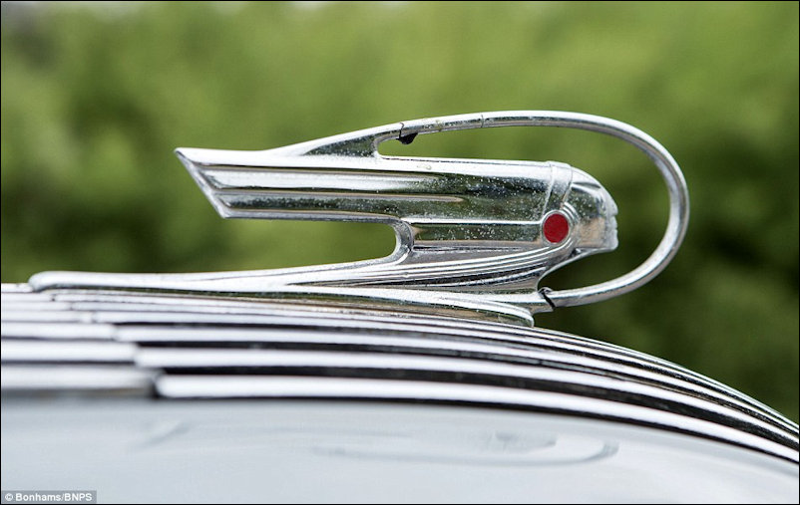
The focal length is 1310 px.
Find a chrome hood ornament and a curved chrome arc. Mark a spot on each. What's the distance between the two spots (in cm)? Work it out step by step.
Chrome hood ornament: at (429, 220), depth ~ 58.1 cm
Curved chrome arc: at (571, 123), depth ~ 59.8 cm
Offset across the image ~ 7.9 cm
Depth offset = 59.8 - 58.1 = 1.7 cm
Distance = sqrt(offset across the image**2 + depth offset**2) = sqrt(7.9**2 + 1.7**2) = 8.1 cm
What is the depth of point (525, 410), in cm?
48.0
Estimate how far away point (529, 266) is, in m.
0.59
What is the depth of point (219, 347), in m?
0.48
